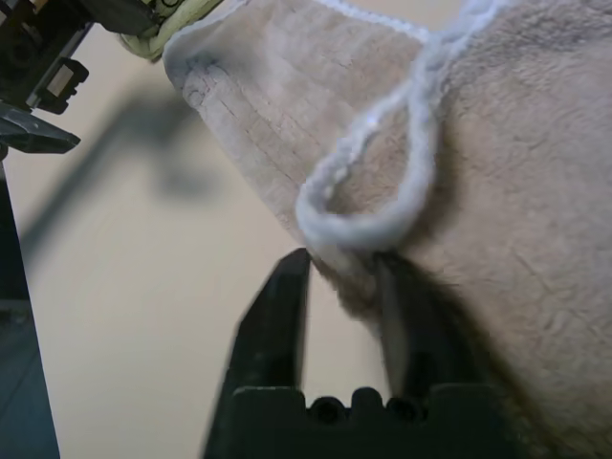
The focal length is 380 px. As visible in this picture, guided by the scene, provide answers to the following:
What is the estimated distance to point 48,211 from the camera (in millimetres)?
344

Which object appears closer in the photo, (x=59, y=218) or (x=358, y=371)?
(x=358, y=371)

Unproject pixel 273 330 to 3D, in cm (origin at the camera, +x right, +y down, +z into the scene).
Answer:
(-0.6, 2.2, 8.4)

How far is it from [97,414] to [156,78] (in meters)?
0.278

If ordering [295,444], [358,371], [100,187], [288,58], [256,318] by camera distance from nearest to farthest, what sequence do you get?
1. [295,444]
2. [256,318]
3. [358,371]
4. [288,58]
5. [100,187]

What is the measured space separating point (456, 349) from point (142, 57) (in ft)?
1.274

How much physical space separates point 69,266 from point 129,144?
110 millimetres

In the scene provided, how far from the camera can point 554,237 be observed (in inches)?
3.50

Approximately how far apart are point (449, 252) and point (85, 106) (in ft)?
1.402

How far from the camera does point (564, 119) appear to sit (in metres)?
0.094

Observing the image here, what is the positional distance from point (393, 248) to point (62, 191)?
13.41 inches

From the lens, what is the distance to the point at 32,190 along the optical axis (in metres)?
0.383

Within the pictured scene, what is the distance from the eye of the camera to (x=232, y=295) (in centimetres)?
19.3

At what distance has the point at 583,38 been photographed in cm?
9.7

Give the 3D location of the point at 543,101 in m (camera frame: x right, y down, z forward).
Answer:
(0.065, -0.035, 0.098)

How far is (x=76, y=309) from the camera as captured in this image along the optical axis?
259mm

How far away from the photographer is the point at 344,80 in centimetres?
18.3

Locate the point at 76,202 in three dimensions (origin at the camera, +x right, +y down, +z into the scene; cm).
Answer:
(-19.4, -2.7, 32.2)

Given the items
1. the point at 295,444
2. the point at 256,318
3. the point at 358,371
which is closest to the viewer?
the point at 295,444

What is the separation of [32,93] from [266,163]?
152mm

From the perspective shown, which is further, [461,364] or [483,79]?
[483,79]

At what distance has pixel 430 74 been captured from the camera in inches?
4.73

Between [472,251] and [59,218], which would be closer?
[472,251]
